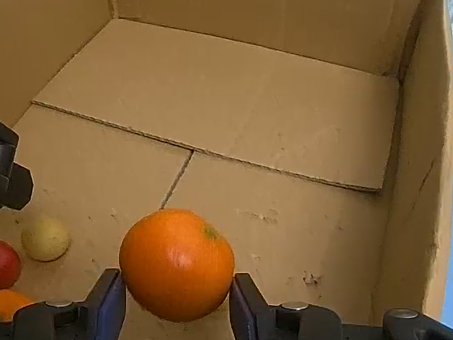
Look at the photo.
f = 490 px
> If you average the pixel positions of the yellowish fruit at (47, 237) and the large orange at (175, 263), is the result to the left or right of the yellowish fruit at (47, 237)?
Right
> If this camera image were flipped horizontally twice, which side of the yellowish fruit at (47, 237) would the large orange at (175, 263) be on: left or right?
Right
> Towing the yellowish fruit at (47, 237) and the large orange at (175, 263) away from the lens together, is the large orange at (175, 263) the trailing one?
Yes
